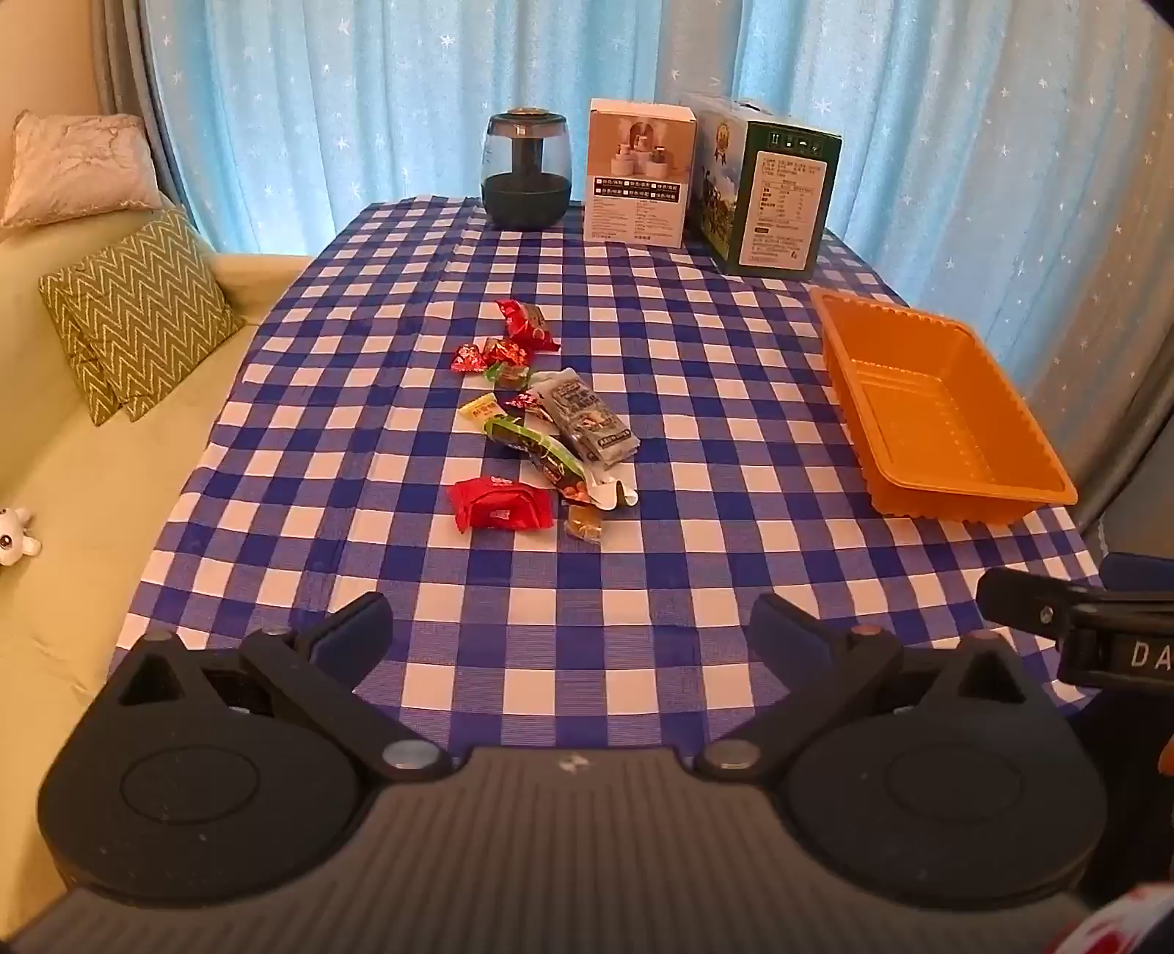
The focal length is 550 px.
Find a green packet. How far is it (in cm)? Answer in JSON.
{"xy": [552, 459], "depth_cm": 37.5}
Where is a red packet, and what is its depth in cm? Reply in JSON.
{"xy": [483, 501], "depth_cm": 34.2}
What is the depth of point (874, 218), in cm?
84.8
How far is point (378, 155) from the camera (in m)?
0.97
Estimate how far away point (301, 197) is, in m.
1.07
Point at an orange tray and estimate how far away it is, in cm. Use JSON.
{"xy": [947, 442], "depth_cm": 44.7}
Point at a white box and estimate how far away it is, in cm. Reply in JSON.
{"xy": [637, 144], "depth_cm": 59.7}
